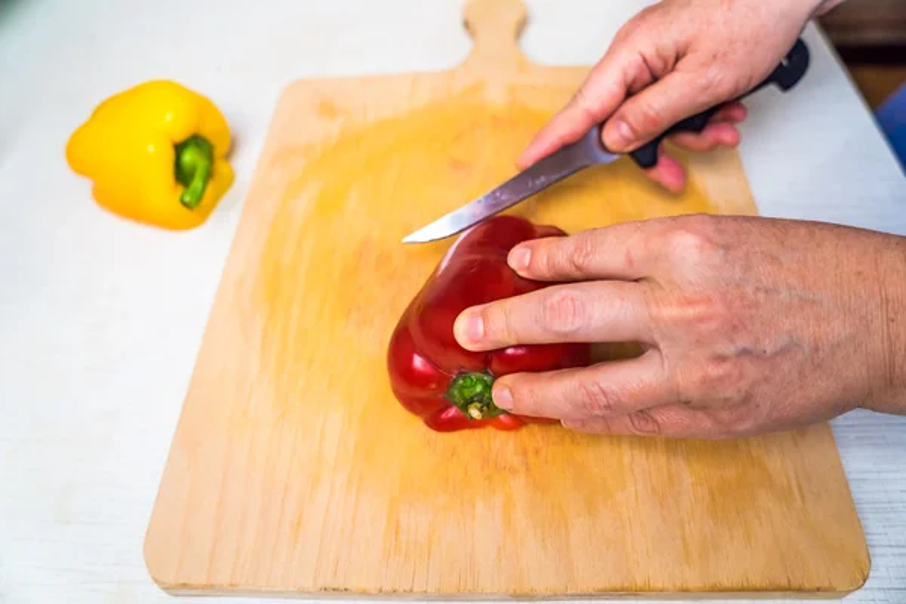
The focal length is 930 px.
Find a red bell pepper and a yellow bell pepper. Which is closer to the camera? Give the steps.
Red bell pepper: pixel (435, 343), depth ≈ 39.6 cm
Yellow bell pepper: pixel (154, 154), depth ≈ 46.8 cm
Comparison: 39.6 < 46.8
Closer to the camera: red bell pepper
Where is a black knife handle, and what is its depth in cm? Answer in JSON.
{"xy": [701, 120], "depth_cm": 45.7}
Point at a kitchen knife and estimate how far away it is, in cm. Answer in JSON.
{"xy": [588, 159], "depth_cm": 45.1}
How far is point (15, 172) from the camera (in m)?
0.531
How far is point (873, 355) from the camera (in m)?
0.351
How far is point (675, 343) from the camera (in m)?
0.354
